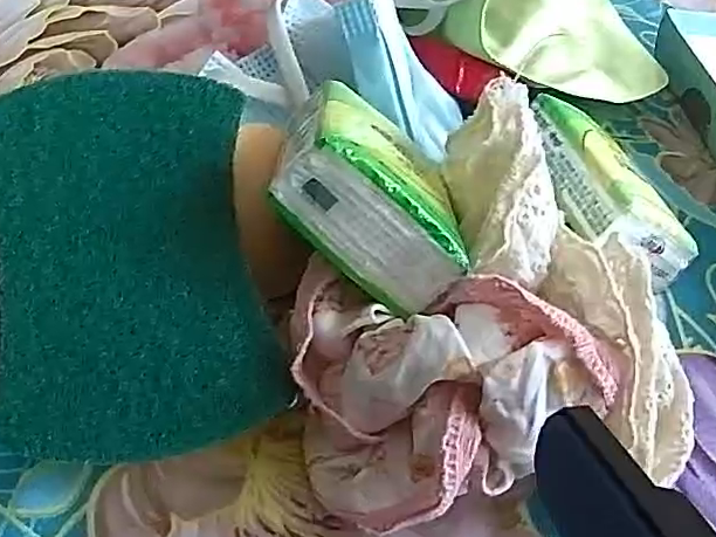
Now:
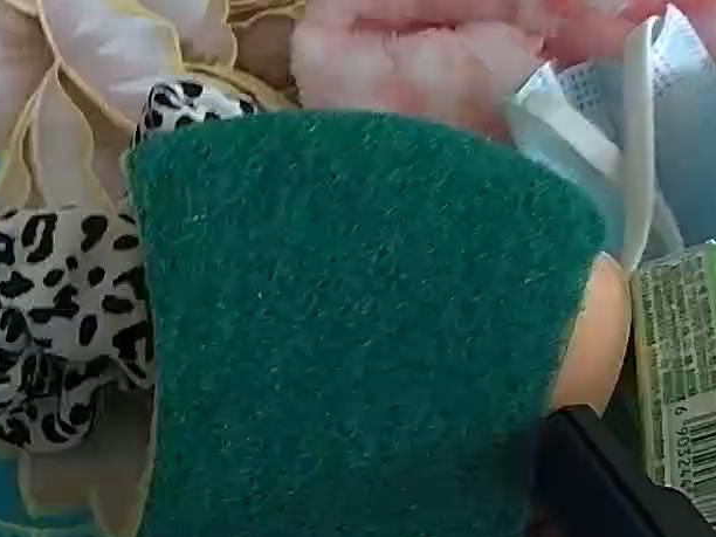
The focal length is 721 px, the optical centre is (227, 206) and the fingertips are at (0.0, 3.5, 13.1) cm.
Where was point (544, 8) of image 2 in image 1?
[224, 25]
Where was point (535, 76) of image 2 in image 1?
[212, 61]
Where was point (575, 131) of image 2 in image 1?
[252, 87]
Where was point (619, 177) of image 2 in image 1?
[288, 101]
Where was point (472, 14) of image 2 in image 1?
[186, 50]
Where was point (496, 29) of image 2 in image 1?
[200, 50]
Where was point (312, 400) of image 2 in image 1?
[79, 218]
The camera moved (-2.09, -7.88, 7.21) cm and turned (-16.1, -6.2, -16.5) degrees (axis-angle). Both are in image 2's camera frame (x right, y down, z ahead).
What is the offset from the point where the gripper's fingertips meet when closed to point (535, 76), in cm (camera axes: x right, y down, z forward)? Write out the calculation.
Match in image 1: (212, 61)
Lens distortion: large, but it has little effect on this depth
With the camera's turn undone = (212, 61) rotated by (16.1, 6.2, 16.5) degrees = (370, -154)
Parallax in y = -154 − 76 = -230 px
Pixels from centre = -154 − 206 = -360 px
Depth = (focal length × move down − pixels from centre × move ahead) / parallax = (721 × (-7.88) − (-360) × 7.21) / (-230) = (-5681.48 − (-2595.6)) / (-230) = -3085.88 / (-230) = 13.4 cm
Right of the camera ≈ 6.2 cm
Down from the camera ≈ -2.6 cm
Offset = (right, down, depth) − fingertips = (6.2, -2.6, 13.4) − (0.0, 3.5, 13.1) = (6.2, -6.1, 0.3) cm
If I closed now, would that point be between the fingertips? no
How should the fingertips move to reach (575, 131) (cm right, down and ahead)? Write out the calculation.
Match in image 1: (252, 87)
Lens distortion: large, but it has little effect on this depth
With the camera's turn undone = (252, 87) rotated by (16.1, 6.2, 16.5) degrees = (404, -112)
Parallax in y = -112 − 131 = -243 px
Pixels from centre = -112 − 206 = -318 px
Depth = (focal length × move down − pixels from centre × move ahead) / parallax = (721 × (-7.88) − (-318) × 7.21) / (-243) = (-5681.48 − (-2292.78)) / (-243) = -3388.7 / (-243) = 13.9 cm
Right of the camera ≈ 7.3 cm
Down from the camera ≈ -1.6 cm
Offset = (right, down, depth) − fingertips = (7.3, -1.6, 13.9) − (0.0, 3.5, 13.1) = (7.3, -5.1, 0.8) cm
If I closed now, would that point be between the fingertips? no
